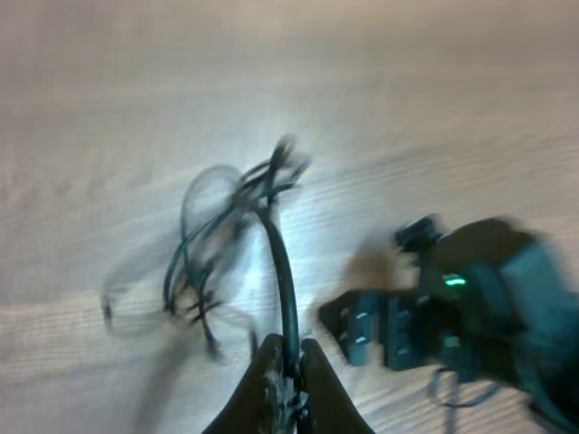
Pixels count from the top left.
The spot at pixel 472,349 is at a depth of 0.287 m.
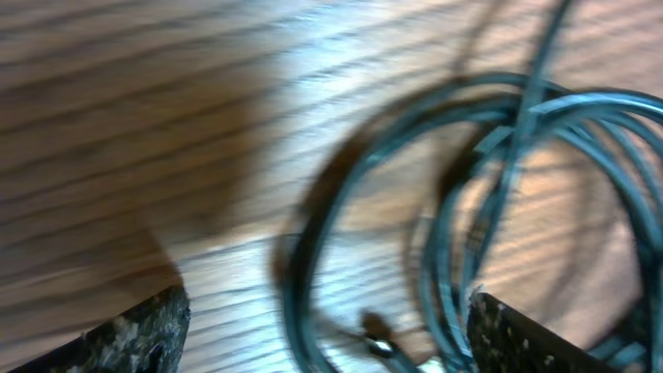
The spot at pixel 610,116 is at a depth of 0.120 m.
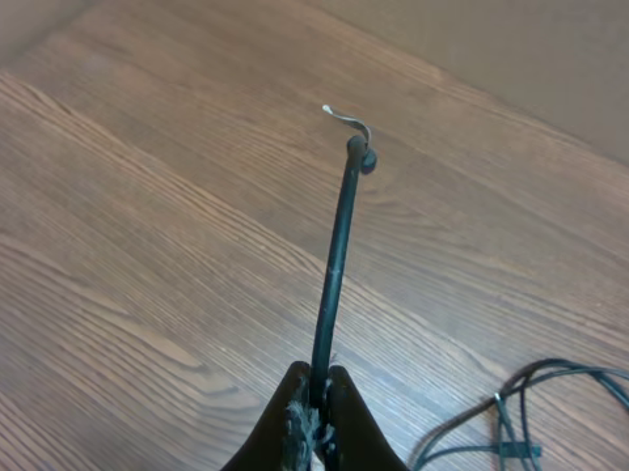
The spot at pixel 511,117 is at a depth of 0.620 m.
